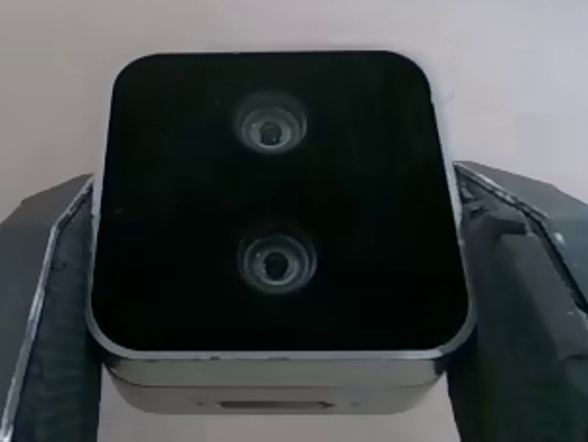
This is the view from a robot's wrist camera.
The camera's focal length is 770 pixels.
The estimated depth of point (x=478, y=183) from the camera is 9.2 centimeters.
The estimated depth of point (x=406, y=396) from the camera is 8.9 centimeters.
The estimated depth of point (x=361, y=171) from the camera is 8.9 centimeters.
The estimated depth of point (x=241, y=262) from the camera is 8.3 centimeters.
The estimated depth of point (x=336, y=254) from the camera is 8.4 centimeters.
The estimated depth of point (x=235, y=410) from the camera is 9.1 centimeters.
